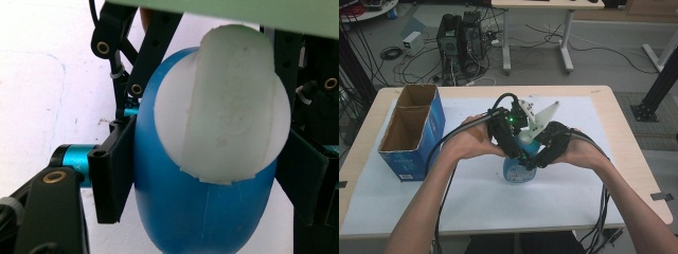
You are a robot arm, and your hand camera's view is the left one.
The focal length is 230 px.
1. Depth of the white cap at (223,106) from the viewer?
6.5 cm
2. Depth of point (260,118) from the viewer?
6.6 cm
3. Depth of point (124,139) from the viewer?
9.1 cm
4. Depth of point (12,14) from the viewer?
32.3 cm
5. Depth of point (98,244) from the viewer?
26.9 cm
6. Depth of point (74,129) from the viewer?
29.2 cm
